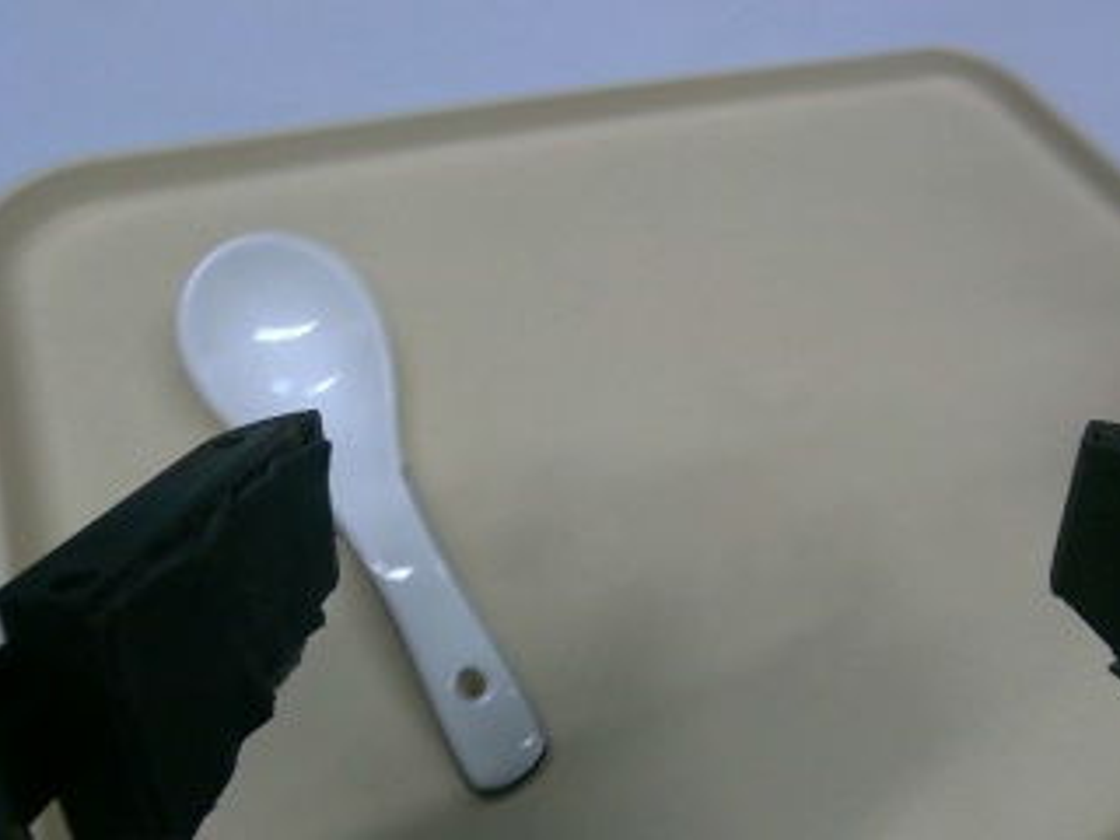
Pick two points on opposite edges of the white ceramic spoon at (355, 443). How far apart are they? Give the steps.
Actual size ~ 12.0 cm
Endpoints: (219, 246), (513, 673)
Size in pixels = sqrt((513 - 219)**2 + (673 - 246)**2) = 518 px
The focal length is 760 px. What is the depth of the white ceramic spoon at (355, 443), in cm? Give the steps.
Distance = focal length * actual size / size in pixels = 760 * 12.0 / 518 = 17.6 cm
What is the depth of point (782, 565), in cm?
18.9
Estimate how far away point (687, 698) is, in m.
0.166
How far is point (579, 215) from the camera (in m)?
0.245
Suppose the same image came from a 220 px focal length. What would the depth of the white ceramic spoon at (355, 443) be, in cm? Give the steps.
Distance = focal length * actual size / size in pixels = 220 * 12.0 / 518 = 5.1 cm
